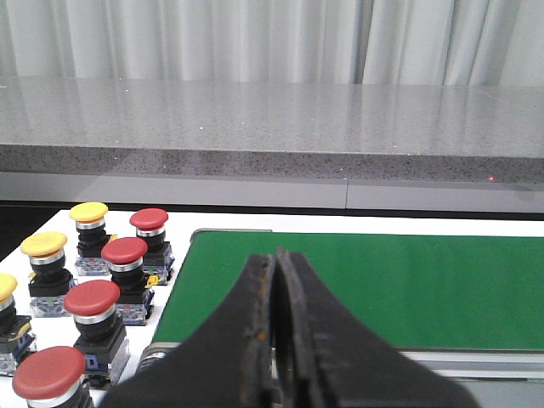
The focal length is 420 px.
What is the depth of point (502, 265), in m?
0.359
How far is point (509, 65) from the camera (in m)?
1.136
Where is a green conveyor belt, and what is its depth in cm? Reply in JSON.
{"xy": [426, 291], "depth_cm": 32.5}
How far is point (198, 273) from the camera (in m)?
0.344
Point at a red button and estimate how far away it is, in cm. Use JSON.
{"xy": [123, 251], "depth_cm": 36.4}
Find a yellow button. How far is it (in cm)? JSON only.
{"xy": [87, 212], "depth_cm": 43.9}
